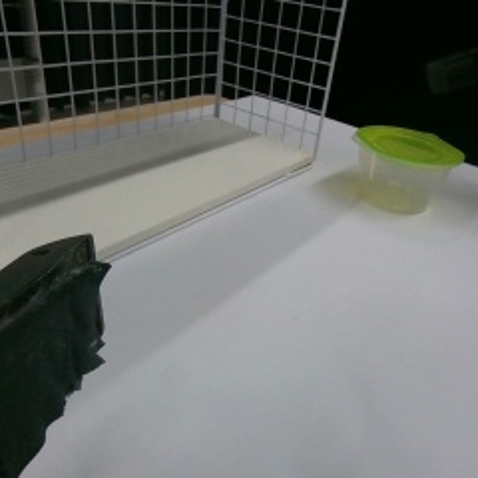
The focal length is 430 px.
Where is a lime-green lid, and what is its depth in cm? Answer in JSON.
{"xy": [411, 146], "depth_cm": 45.9}
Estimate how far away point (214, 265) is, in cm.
31.9
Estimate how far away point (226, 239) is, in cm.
35.1
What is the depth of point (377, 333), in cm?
28.1
